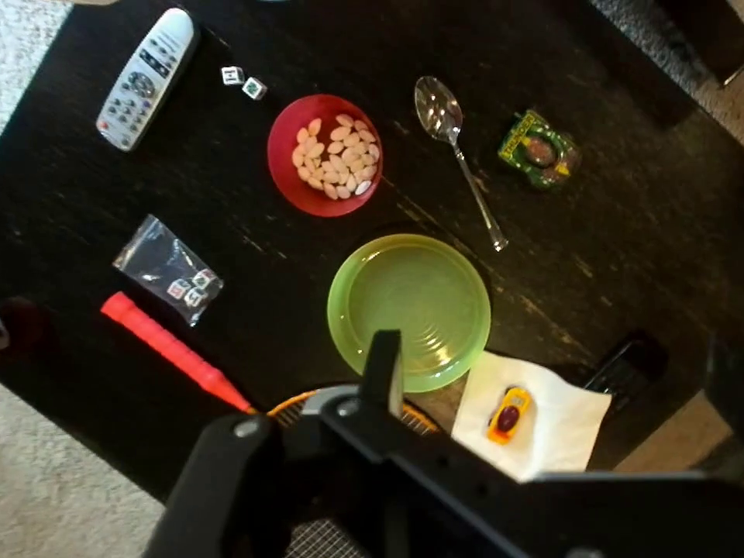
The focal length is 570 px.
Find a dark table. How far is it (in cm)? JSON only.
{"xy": [648, 209], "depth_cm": 60.4}
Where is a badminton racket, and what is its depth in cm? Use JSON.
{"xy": [175, 348], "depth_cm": 69.1}
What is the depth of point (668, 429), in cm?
105.1
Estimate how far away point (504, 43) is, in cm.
57.5
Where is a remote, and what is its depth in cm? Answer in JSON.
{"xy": [148, 77], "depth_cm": 60.8}
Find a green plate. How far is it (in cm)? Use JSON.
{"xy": [408, 303], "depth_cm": 66.4}
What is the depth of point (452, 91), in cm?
59.3
